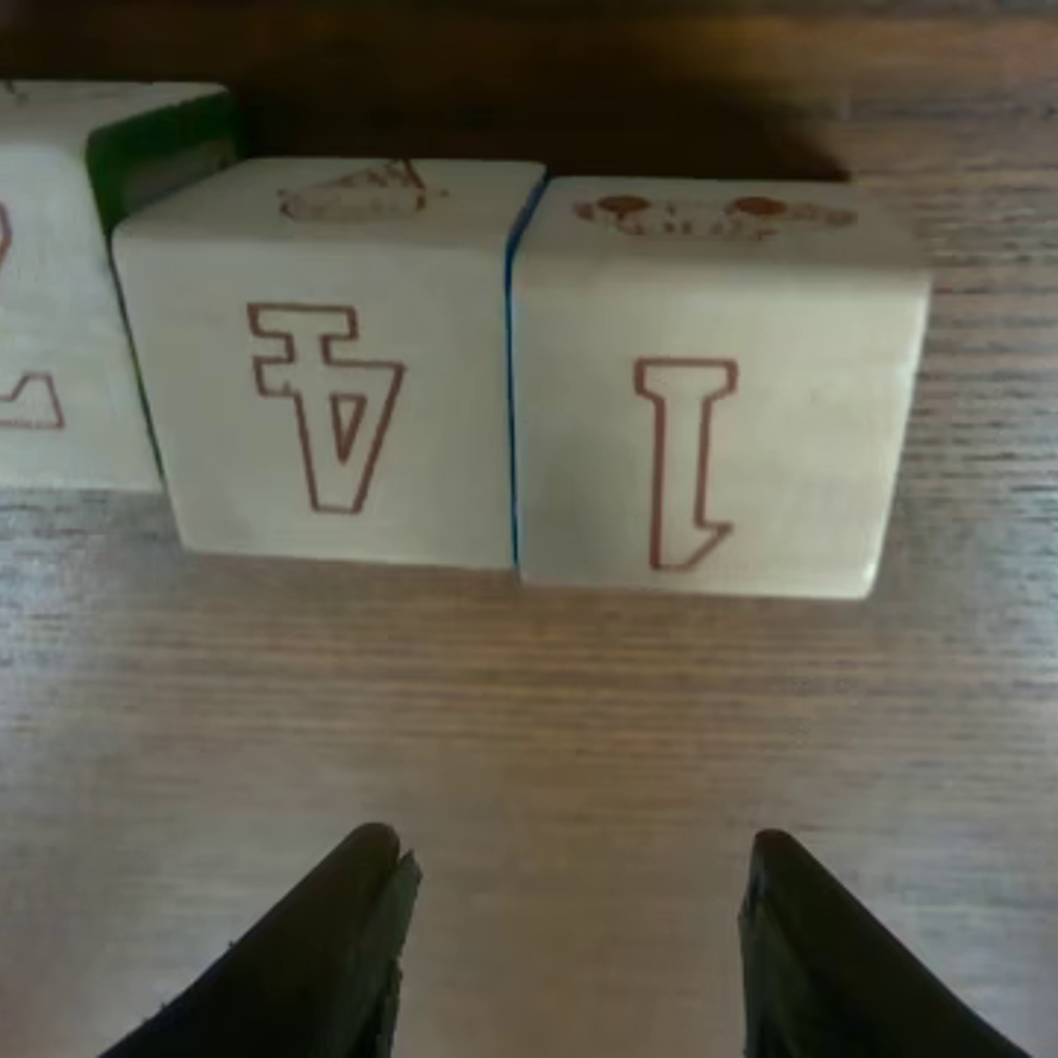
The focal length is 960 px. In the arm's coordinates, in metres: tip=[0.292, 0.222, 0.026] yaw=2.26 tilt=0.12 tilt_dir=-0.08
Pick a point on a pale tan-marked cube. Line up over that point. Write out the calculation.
Pale tan-marked cube: pixel (715, 298)
Spot straight below the gripper: (592, 648)
Error right in the image: about 0.011 m
Error up in the image: about 0.057 m
Image right, in the arm's axes = (cos(yaw), sin(yaw)) = (cos(2.26), sin(2.26)) = (-0.636, 0.772)
Image up, in the arm's axes = (-sin(yaw), cos(yaw)) = (-0.772, -0.636)
Move = error right * image right + error up * image up = 0.011 * (-0.636, 0.772) + 0.057 * (-0.772, -0.636) = (-0.051, -0.028) m
Goal = tip + move = (0.292, 0.222) + (-0.051, -0.028) = (0.241, 0.194) m
Distance to move = sqrt((-0.051)^2 + (-0.028)^2) = 0.058 m
Lined up to begin with (within 0.02 m)? 0.058 >= 0.02, so no
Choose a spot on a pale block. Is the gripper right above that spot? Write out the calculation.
Pale block: pixel (312, 274)
Spot straight below the gripper: (592, 648)
Error right in the image: about -0.020 m
Error up in the image: about 0.058 m
Image right, in the arm's axes = (cos(yaw), sin(yaw)) = (cos(2.26), sin(2.26)) = (-0.636, 0.772)
Image up, in the arm's axes = (-sin(yaw), cos(yaw)) = (-0.772, -0.636)
Move = error right * image right + error up * image up = -0.020 * (-0.636, 0.772) + 0.058 * (-0.772, -0.636) = (-0.032, -0.052) m
Goal = tip + move = (0.292, 0.222) + (-0.032, -0.052) = (0.260, 0.170) m
Distance to move = sqrt((-0.032)^2 + (-0.052)^2) = 0.061 m
Lined up (within 0.02 m)? 0.061 >= 0.02, so no
